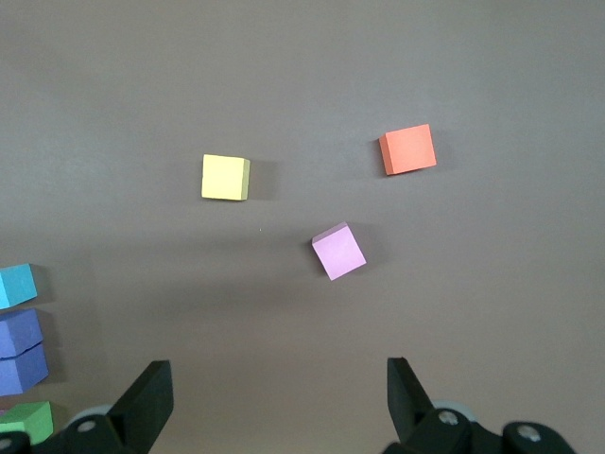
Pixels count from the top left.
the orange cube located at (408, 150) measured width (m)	0.069
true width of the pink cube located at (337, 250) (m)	0.058
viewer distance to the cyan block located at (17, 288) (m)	0.593
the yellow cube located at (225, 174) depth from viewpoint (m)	0.530
